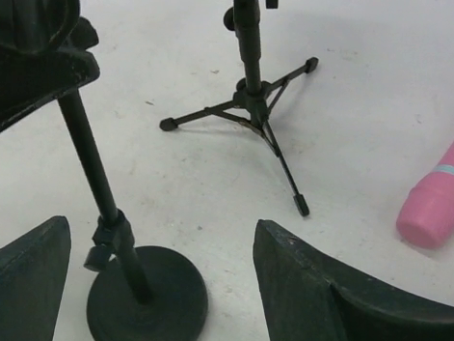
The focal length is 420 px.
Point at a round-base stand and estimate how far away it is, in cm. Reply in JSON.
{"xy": [146, 334], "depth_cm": 38.2}
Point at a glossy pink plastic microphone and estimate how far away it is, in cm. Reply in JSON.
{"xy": [435, 209], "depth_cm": 34.9}
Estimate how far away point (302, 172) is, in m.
0.44
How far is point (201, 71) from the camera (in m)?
0.54
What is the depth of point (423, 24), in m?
0.49
